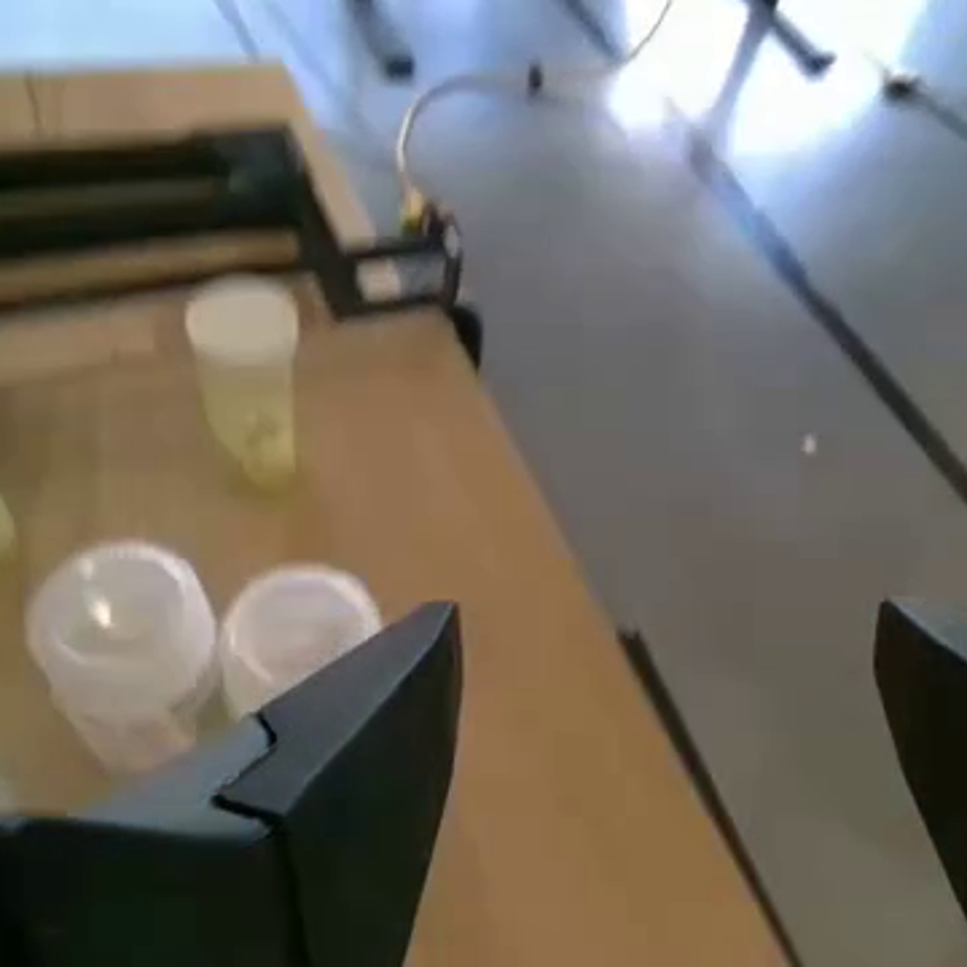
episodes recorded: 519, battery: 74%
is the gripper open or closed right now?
the gripper is open, with a wide gap between its two fingers.

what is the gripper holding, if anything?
nothing between its fingers

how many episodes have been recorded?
519 episodes

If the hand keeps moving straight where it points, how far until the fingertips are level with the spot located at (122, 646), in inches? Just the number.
1.9

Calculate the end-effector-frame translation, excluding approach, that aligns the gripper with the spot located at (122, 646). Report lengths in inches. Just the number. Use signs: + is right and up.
[-4.0, -1.3]

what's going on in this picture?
a dark gripper hangs over the edge of a wooden table with some translucent plastic cups on it, and there's a grey floor with cables beyond.

